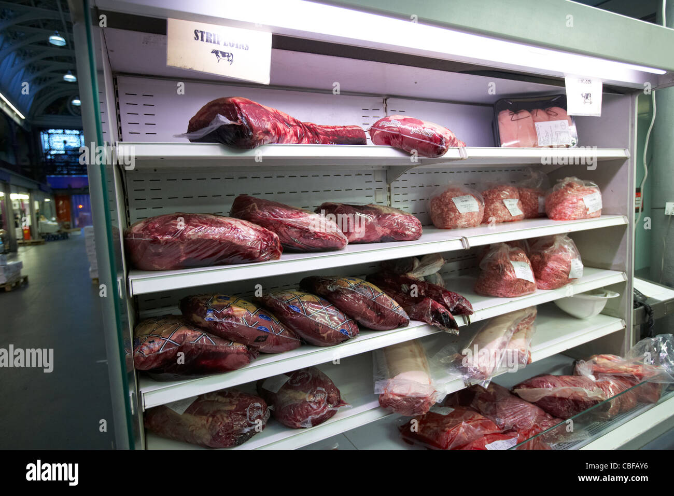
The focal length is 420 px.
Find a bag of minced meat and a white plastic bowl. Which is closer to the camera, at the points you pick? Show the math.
Bag of minced meat: at (505, 273), depth ~ 164.0 cm
White plastic bowl: at (586, 303), depth ~ 189.5 cm
Compare the depths: 164.0 < 189.5
Closer: bag of minced meat
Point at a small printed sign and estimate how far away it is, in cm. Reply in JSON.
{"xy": [219, 50], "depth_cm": 99.8}
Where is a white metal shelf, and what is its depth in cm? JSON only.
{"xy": [361, 252], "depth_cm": 127.0}
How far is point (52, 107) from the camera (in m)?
1.76
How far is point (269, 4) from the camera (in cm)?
100.4
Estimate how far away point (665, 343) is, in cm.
183.2
